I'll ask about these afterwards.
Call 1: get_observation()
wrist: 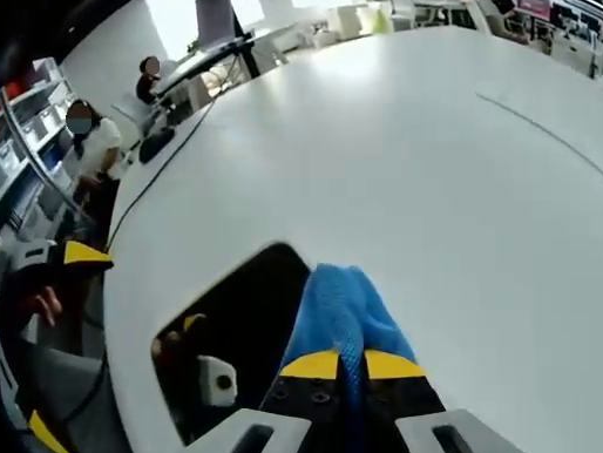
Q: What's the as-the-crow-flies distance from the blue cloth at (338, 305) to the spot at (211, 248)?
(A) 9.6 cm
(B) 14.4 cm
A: B
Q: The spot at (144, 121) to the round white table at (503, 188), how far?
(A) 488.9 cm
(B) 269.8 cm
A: B
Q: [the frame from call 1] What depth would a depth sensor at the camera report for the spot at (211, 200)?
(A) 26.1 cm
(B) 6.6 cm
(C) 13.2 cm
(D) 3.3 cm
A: A
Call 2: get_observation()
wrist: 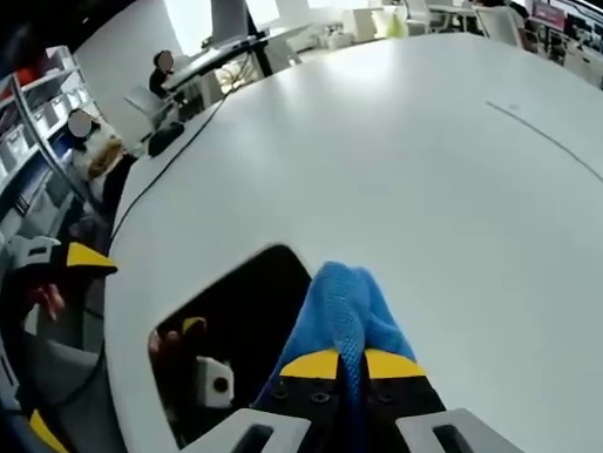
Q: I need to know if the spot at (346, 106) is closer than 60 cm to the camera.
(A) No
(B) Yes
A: B
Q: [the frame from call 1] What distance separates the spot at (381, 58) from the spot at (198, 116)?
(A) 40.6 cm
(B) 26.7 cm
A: A
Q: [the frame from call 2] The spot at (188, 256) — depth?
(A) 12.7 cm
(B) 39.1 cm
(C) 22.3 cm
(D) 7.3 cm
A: C
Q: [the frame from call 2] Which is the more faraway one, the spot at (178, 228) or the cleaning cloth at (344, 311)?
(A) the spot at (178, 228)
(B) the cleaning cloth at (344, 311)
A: A
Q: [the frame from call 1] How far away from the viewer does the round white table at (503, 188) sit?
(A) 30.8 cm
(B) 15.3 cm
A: B
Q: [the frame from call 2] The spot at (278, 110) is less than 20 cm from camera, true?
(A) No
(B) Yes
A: A
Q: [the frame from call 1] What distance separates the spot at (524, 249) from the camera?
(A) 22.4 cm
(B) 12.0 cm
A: B
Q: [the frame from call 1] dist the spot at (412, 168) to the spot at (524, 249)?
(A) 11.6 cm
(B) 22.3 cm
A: A
